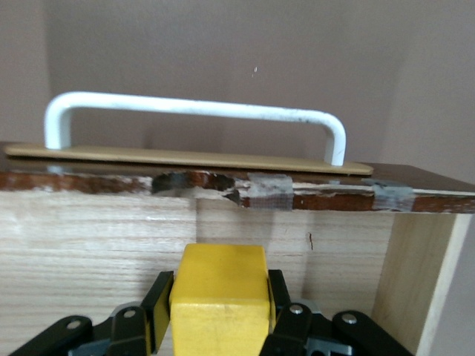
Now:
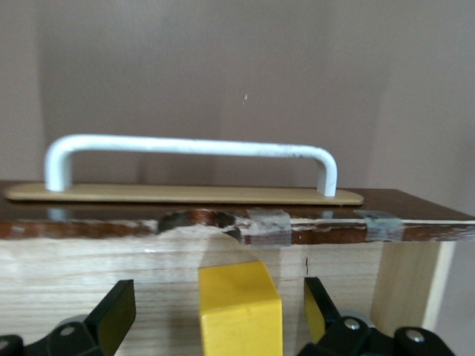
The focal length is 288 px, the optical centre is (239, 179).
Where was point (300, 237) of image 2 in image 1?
[302, 202]
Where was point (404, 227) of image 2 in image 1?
[415, 196]
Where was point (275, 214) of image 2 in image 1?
[277, 178]
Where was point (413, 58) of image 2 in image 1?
[437, 30]
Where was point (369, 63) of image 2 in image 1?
[388, 35]
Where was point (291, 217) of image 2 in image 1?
[293, 181]
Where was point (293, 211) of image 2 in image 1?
[297, 176]
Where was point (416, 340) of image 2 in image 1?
on the gripper
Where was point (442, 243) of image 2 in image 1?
[457, 216]
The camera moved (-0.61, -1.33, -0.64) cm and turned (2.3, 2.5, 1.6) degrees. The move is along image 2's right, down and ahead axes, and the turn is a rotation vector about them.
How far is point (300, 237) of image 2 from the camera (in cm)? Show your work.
Same point in image 1: (302, 202)
Lens distortion: small
Without the rotation = (302, 202) rotated by (-2.3, -2.5, -1.6) degrees = (290, 212)
Shift in y = 212 - 237 = -25 px
Pixels from centre = 212 - 179 = 33 px
Depth = (focal length * move down - pixels from centre * move ahead) / shift = (288 * (-1.33) - 33 * (-0.64)) / (-25) = (-383.04 - (-21.12)) / (-25) = -361.92 / (-25) = 14.5 cm
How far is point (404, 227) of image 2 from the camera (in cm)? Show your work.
Same point in image 1: (415, 196)
Lens distortion: small
Without the rotation = (415, 196) rotated by (-2.3, -2.5, -1.6) degrees = (399, 202)
Shift in y = 202 - 227 = -25 px
Pixels from centre = 202 - 179 = 23 px
Depth = (focal length * move down - pixels from centre * move ahead) / shift = (288 * (-1.33) - 23 * (-0.64)) / (-25) = (-383.04 - (-14.72)) / (-25) = -368.32 / (-25) = 14.7 cm
